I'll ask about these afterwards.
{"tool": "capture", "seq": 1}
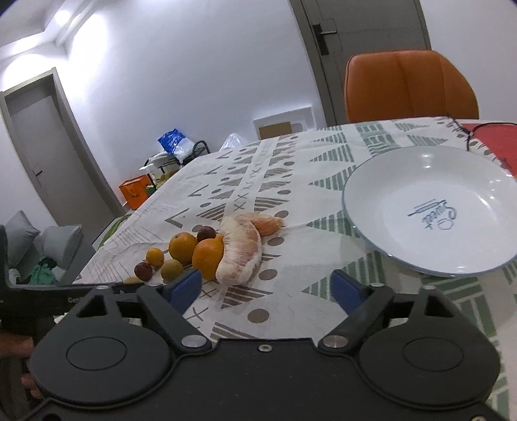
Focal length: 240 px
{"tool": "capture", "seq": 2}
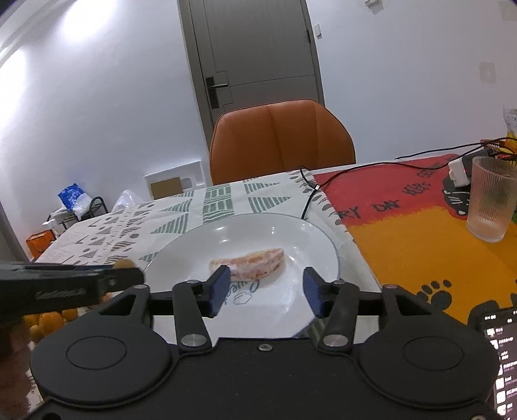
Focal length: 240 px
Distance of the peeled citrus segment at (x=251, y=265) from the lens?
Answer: Relative to the camera, the peeled citrus segment at (x=251, y=265) sits at a depth of 0.246 m.
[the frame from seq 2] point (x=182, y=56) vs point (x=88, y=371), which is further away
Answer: Of point (x=182, y=56) and point (x=88, y=371), the one farther from the camera is point (x=182, y=56).
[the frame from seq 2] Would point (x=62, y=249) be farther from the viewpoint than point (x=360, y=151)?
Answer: No.
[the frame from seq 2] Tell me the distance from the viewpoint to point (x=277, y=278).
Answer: From the look of it, point (x=277, y=278) is 0.248 m from the camera.
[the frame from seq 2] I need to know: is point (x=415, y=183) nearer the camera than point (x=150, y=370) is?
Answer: No.
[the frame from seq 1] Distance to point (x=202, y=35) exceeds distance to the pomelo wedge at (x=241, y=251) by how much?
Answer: Subtracting the depth of the pomelo wedge at (x=241, y=251) from that of point (x=202, y=35) gives 1.163 m.
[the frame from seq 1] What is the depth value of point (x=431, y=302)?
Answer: The camera sees point (x=431, y=302) at a depth of 0.071 m.
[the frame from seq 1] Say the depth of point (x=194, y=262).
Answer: The photo places point (x=194, y=262) at a depth of 0.239 m.
